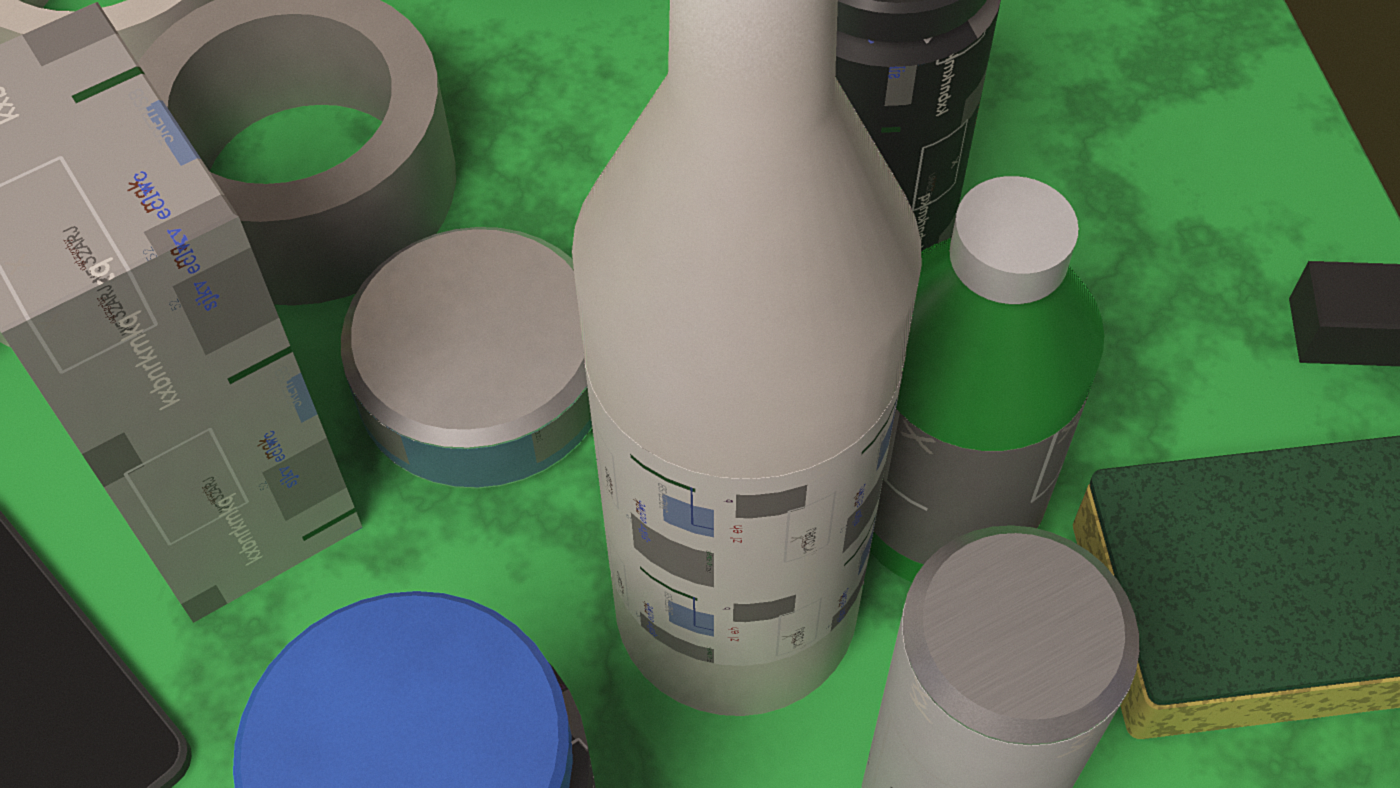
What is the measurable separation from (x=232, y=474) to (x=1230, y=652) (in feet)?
0.94

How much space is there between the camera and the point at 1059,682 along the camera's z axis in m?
0.36

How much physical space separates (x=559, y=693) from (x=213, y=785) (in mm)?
189

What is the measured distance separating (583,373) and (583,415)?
0.055 ft

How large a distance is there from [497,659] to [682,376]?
0.07m

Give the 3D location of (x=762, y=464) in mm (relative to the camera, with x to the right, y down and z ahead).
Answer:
(14, 16, 369)

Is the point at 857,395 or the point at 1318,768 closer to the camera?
the point at 857,395

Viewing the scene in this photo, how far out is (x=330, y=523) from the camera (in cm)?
52.2

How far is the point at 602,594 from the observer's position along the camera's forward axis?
20.60 inches

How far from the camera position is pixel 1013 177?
41.9 centimetres

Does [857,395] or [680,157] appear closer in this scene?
[680,157]

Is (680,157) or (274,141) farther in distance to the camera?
(274,141)

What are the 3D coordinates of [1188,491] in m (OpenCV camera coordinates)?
(0.147, 0.029, 0.502)

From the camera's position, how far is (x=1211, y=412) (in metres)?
0.56

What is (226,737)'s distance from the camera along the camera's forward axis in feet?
1.64

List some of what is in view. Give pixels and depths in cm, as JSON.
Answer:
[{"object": "box", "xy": [154, 322], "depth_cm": 40.6}]

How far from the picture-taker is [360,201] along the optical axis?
0.55 m

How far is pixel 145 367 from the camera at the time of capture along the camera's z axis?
41.6 centimetres
